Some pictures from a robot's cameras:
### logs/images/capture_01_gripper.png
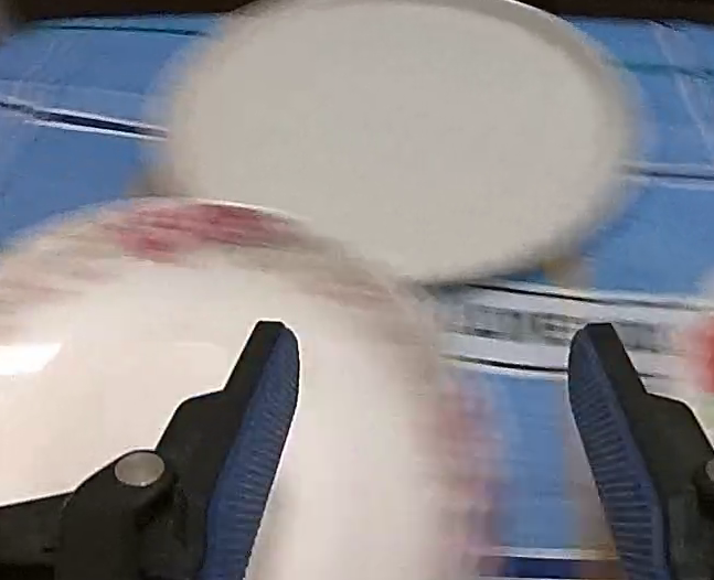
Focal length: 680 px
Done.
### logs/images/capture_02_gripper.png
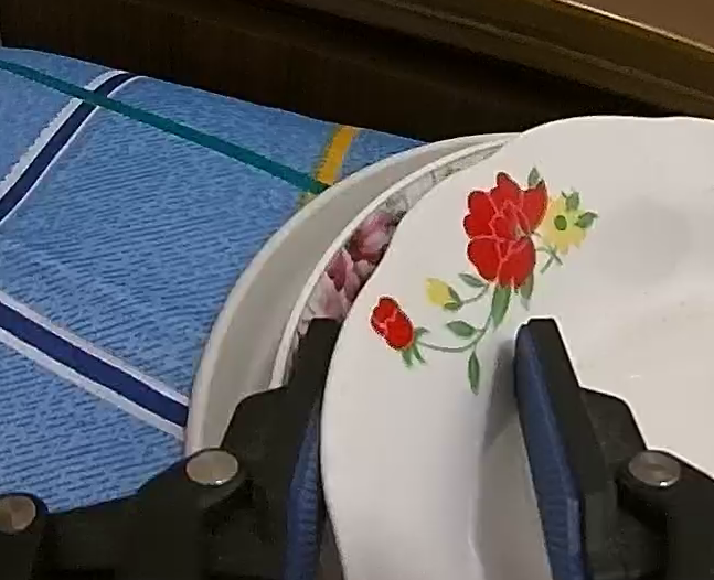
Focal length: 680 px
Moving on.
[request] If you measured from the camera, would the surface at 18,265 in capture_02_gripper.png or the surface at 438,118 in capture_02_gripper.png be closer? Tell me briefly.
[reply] Going with the surface at 18,265 in capture_02_gripper.png.
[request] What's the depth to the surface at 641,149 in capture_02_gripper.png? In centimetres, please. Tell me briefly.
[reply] Estimated at 15.0cm.
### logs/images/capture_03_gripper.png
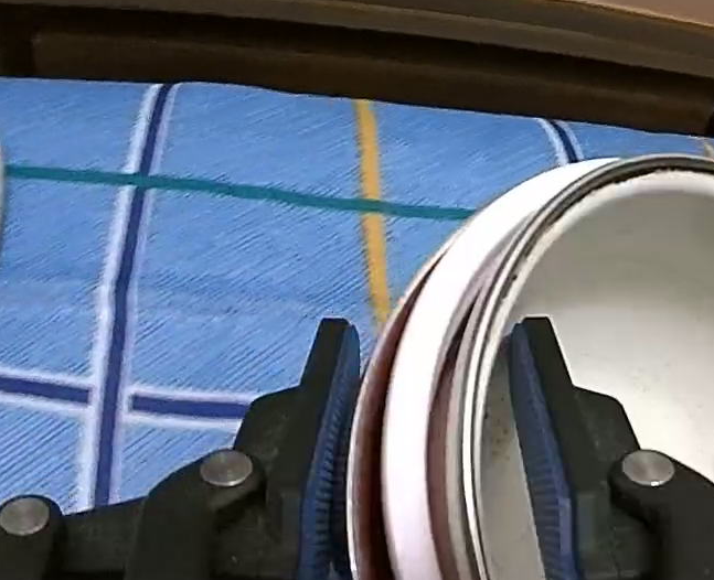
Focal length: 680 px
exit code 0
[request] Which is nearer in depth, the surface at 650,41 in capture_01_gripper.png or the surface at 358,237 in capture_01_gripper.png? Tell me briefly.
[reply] Looks like the surface at 358,237 in capture_01_gripper.png.
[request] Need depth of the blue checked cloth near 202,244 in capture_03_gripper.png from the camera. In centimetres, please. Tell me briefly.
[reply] About 20.8cm from the camera.
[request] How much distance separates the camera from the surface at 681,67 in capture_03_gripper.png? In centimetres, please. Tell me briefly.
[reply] It's about 27.2cm away.
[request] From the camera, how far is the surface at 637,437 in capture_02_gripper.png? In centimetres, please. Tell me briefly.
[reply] It's 8.8cm away.
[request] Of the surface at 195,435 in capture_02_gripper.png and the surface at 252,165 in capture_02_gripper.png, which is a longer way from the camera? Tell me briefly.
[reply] That would be the surface at 252,165 in capture_02_gripper.png.
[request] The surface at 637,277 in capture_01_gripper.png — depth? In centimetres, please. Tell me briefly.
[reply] Depth: 22.1cm.
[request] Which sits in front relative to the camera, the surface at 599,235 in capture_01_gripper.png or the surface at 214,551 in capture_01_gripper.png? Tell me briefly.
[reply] Looks like the surface at 214,551 in capture_01_gripper.png.
